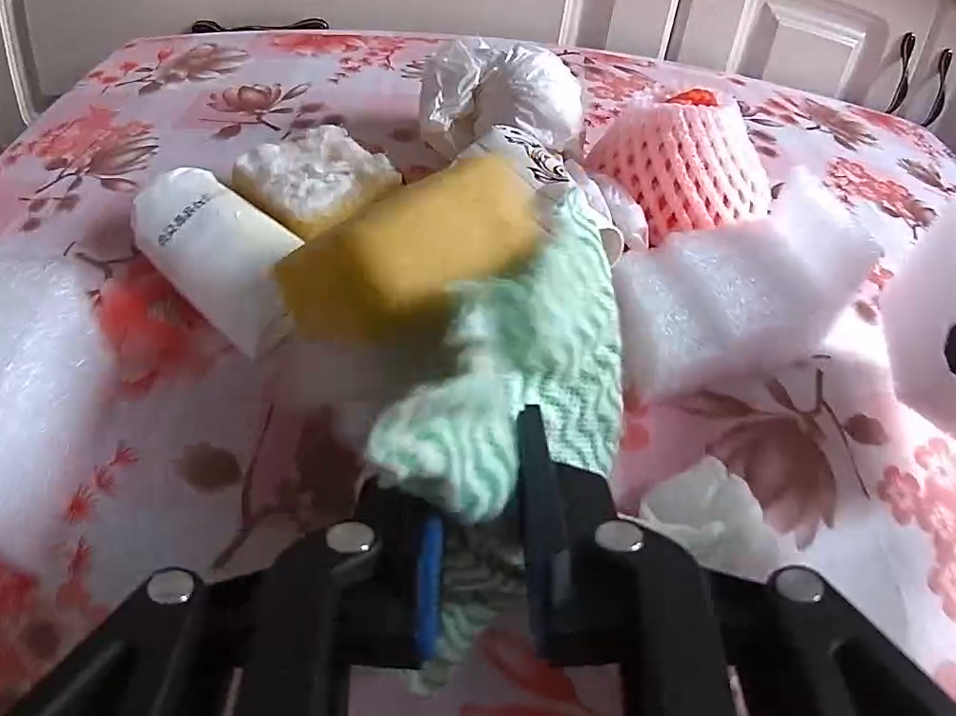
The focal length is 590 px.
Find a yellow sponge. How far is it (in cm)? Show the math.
Position in the image: (379, 271)
Edge pixels: (382, 198), (443, 312)
Span in the image = √((443 − 382)² + (312 − 198)²) = 129 px
Actual span ≈ 2.7 cm
Distance = focal length × actual span / span in the image = 590 × 2.7 / 129 = 12.3 cm
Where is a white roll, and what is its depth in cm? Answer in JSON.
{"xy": [204, 237], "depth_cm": 19.5}
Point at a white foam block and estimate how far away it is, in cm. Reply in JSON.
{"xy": [744, 297], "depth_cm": 18.7}
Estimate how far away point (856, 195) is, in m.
0.334
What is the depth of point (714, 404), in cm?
19.5
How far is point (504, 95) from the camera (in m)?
0.249
